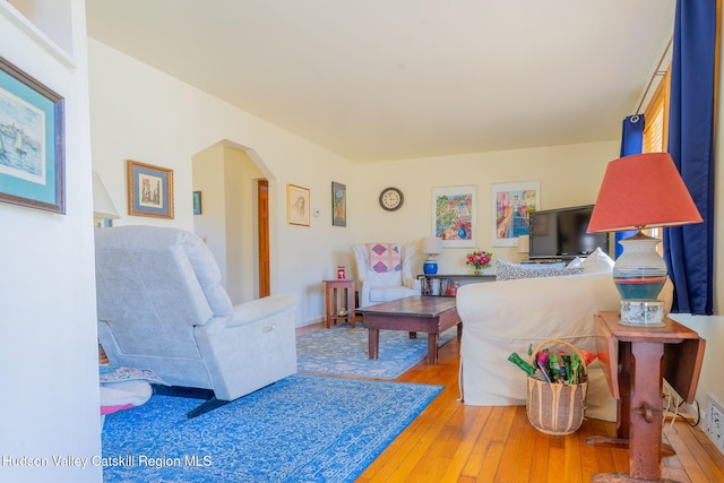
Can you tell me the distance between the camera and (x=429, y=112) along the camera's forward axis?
4.44 meters

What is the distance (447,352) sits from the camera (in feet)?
12.5

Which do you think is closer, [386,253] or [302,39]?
[302,39]

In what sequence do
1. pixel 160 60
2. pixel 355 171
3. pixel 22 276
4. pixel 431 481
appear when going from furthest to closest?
pixel 355 171, pixel 160 60, pixel 431 481, pixel 22 276

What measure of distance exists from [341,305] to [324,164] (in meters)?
2.02

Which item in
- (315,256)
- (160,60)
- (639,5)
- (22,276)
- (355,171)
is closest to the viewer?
(22,276)

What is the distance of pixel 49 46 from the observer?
1090mm

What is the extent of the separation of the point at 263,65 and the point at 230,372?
2.30 metres

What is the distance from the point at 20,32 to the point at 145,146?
8.15 feet

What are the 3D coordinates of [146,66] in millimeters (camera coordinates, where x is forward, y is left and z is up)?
(3316, 1680, 1367)

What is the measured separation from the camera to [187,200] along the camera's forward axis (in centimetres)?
370

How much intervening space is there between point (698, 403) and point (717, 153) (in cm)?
120

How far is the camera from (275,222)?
4930mm

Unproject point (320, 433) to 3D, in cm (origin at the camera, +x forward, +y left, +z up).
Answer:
(202, 20, -91)

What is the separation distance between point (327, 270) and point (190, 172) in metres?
2.68

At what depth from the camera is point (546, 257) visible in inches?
217

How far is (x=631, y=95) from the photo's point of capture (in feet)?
13.2

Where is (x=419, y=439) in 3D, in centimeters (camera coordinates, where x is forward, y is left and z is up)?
(198, -27, -92)

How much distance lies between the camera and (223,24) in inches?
106

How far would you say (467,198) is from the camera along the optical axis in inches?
251

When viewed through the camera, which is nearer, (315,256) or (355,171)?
(315,256)

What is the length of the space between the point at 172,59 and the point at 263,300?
1999 millimetres

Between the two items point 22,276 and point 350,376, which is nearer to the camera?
point 22,276
